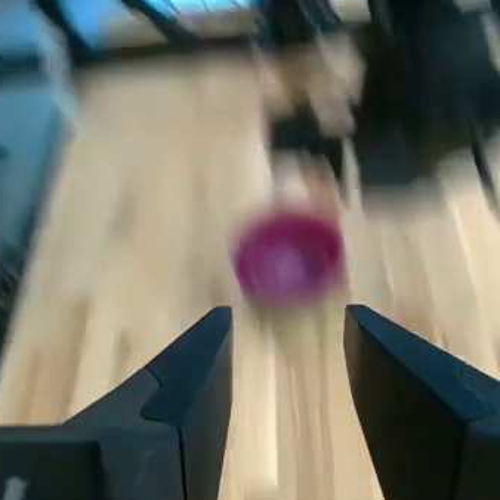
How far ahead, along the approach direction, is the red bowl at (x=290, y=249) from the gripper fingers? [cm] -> Approximately 41.8 cm
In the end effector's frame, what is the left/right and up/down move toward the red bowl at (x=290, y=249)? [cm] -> 3.6 cm to the right, 14.5 cm down
